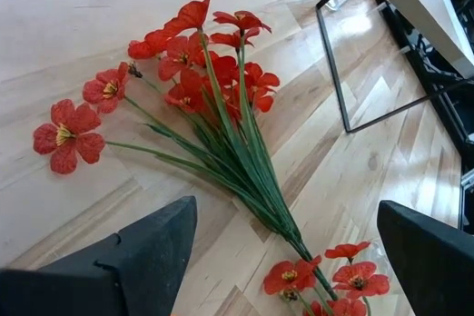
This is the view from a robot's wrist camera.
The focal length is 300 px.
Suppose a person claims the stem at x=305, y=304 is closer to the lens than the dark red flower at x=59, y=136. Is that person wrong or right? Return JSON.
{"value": "wrong"}

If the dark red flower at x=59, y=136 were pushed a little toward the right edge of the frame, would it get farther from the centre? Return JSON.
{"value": "no"}

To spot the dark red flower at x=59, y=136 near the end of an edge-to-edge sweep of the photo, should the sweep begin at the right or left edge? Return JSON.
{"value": "right"}

